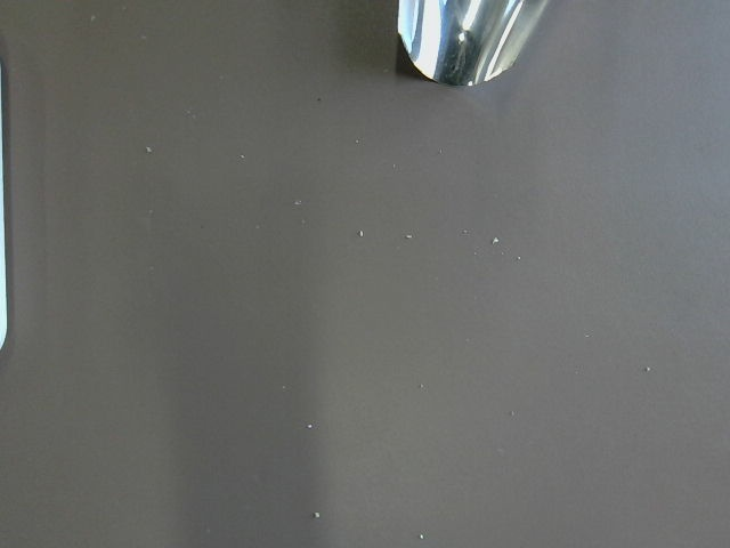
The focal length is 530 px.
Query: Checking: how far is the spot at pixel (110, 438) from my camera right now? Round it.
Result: ~13 in
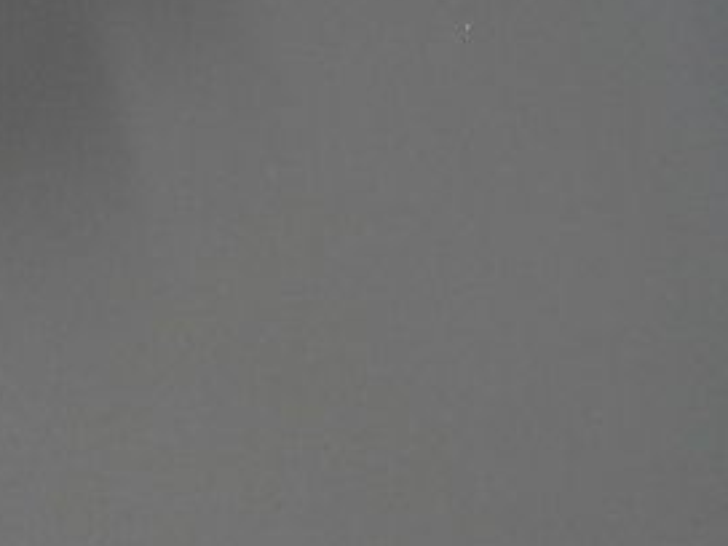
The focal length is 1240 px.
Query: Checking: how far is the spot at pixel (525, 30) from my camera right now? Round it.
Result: ~15 in
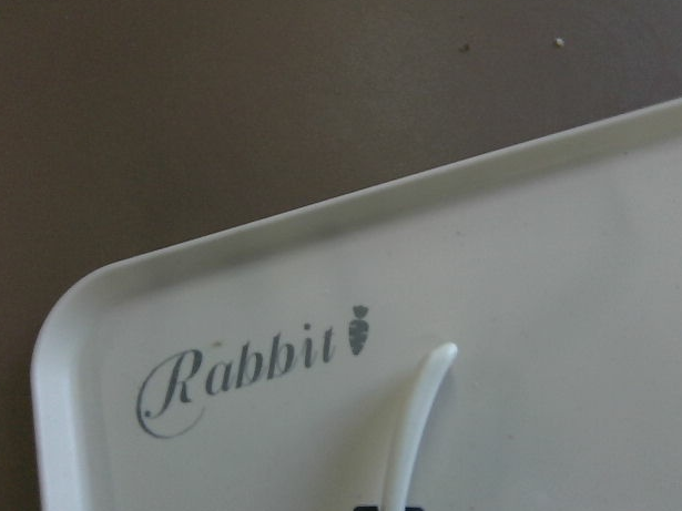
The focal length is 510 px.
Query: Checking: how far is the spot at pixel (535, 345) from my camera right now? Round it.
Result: ~7 in
